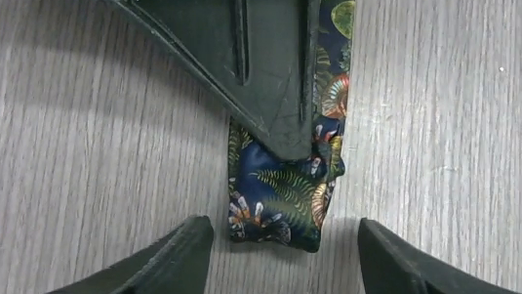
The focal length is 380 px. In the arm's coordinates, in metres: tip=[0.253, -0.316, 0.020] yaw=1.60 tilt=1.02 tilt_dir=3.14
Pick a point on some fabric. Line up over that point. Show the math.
Fabric: at (279, 202)
Where the gripper would land: (284, 227)
Error right in the image: about -0.002 m
Error up in the image: about 0.009 m
Image right, in the arm's axes = (cos(yaw), sin(yaw)) = (cos(1.60), sin(1.60)) = (-0.029, 1.000)
Image up, in the arm's axes = (-sin(yaw), cos(yaw)) = (-1.000, -0.029)
Move = error right * image right + error up * image up = -0.002 * (-0.029, 1.000) + 0.009 * (-1.000, -0.029) = (-0.009, -0.002) m
Goal = tip + move = (0.253, -0.316) + (-0.009, -0.002) = (0.244, -0.318) m
Length of the move = sqrt((-0.009)^2 + (-0.002)^2) = 0.009 m
Lined up before moving (within 0.02 m)? 0.009 < 0.02, so yes
